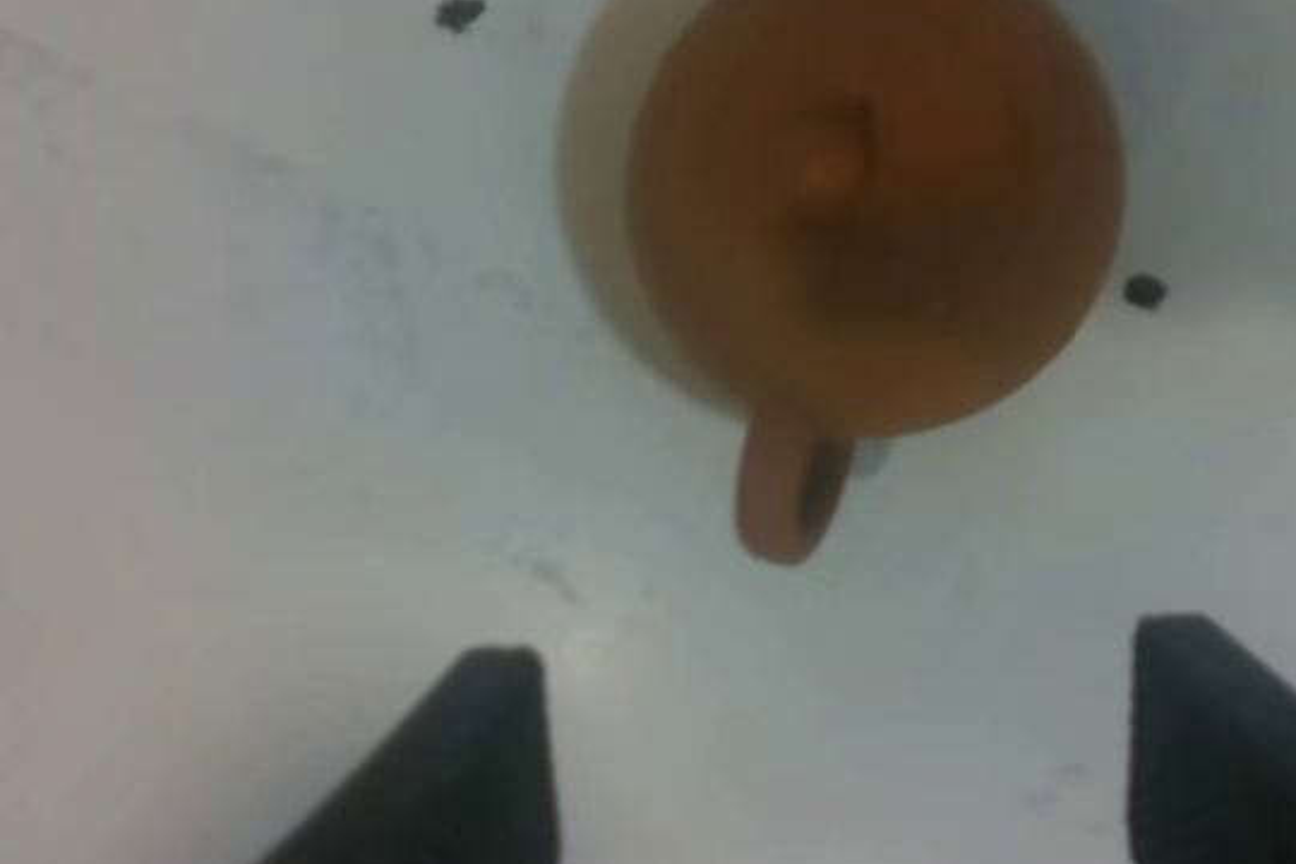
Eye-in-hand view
> I want to know how far the coaster seen at (603, 154) is from the camera.
Roughly 30.4 cm.
> I'm wondering whether the teapot seen at (877, 188) is less wide than 16 cm. Write 1 for yes and 0 for no.
1
> What is the Euclidean distance between the teapot seen at (877, 188) and the coaster seen at (603, 154)?
Estimated: 9.3 cm.
